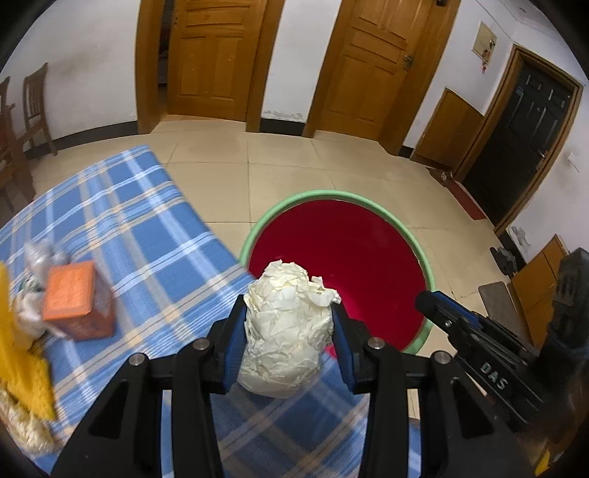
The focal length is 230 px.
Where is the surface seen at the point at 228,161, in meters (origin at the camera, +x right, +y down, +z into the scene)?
(-0.379, -0.487, 1.261)

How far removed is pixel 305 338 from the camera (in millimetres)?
88

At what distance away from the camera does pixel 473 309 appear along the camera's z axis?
920mm

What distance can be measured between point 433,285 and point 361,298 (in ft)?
0.64

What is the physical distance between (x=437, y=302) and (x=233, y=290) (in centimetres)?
16.3

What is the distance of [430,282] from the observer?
240 millimetres

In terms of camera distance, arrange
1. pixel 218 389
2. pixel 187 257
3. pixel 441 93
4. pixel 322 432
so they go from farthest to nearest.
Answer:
1. pixel 441 93
2. pixel 187 257
3. pixel 322 432
4. pixel 218 389

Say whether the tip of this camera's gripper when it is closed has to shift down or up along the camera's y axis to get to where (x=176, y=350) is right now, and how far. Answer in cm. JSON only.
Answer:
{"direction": "down", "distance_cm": 4.2}

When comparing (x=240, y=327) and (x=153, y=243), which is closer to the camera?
(x=240, y=327)

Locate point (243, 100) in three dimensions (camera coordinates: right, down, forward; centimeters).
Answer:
(-39.1, -115.1, 154.1)

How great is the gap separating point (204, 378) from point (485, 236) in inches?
88.75

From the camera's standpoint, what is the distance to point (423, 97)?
1.43m

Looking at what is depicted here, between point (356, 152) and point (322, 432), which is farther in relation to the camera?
point (356, 152)

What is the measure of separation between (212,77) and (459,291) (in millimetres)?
2286

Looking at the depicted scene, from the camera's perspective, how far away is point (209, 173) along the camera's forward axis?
116.0 centimetres

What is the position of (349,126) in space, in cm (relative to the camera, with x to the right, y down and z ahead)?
(54.1, -110.5, 188.8)

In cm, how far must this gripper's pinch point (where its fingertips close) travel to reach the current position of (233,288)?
6.6

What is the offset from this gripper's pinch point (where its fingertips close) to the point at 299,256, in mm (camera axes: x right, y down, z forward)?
(13, -11, 258)

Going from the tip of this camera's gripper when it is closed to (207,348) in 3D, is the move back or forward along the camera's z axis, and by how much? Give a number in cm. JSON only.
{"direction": "back", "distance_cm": 6.1}

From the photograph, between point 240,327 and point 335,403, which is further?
point 335,403

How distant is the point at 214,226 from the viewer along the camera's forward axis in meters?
0.93

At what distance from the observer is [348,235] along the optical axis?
14.02 inches

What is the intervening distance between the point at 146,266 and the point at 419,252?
0.32 m

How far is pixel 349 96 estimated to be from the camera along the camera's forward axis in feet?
5.37

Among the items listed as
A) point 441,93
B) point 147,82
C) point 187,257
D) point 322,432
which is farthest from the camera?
point 441,93

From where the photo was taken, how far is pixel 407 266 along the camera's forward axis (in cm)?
28.9

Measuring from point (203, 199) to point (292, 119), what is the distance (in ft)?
3.33
